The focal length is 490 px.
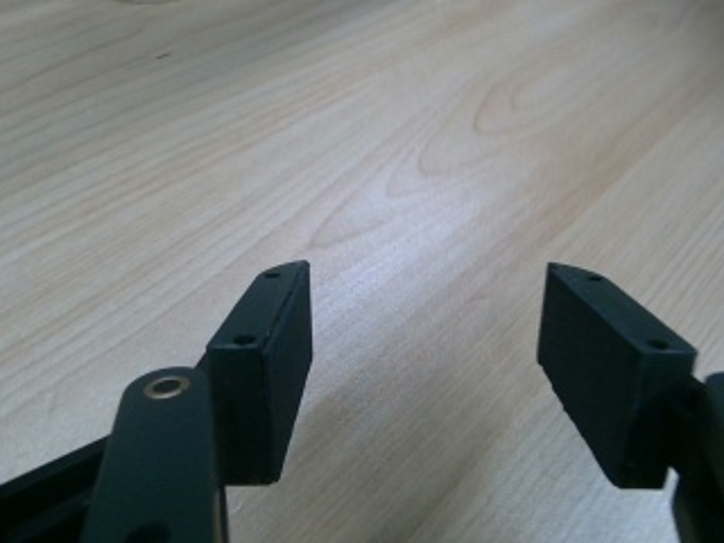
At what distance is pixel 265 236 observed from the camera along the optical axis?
0.15 m

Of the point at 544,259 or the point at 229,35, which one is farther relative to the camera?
the point at 229,35

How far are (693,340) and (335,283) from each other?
0.10 m

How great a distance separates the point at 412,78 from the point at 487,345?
11.0 cm

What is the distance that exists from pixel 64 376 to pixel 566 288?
11.9 centimetres

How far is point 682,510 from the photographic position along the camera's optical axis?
6.5 centimetres

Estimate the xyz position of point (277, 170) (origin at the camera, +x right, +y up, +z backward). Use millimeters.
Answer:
(-27, 33, -160)

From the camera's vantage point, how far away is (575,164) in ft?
0.55

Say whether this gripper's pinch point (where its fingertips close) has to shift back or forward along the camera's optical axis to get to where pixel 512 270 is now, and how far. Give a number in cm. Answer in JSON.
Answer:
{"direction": "forward", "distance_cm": 3.1}

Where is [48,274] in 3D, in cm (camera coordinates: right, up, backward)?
(-8.7, -0.1, -13.9)

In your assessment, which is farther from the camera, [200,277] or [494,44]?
[494,44]

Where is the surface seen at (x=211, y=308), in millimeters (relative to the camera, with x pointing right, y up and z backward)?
(-41, -10, -135)

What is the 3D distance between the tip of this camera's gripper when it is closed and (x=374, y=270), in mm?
31

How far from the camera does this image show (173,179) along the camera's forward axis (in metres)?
0.16

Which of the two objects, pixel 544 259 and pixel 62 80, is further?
pixel 62 80

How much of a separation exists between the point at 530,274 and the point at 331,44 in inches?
4.87

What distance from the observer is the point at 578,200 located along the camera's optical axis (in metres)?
0.16

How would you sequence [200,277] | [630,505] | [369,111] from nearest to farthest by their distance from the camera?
[630,505] → [200,277] → [369,111]

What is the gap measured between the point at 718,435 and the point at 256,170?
13.9 cm

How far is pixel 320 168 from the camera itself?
0.16 m

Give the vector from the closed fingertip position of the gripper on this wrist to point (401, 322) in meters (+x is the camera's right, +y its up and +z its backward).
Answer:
(-0.003, -0.006, -0.022)

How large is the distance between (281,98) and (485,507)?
14.7cm

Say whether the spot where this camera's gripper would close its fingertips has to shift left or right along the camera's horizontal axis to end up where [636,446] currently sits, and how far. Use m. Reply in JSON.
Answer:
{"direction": "right", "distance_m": 0.027}

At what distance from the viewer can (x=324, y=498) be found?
0.372 feet

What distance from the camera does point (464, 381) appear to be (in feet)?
0.42

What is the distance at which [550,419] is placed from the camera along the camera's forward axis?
0.404ft

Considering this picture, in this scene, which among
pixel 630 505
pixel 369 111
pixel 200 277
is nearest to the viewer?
pixel 630 505
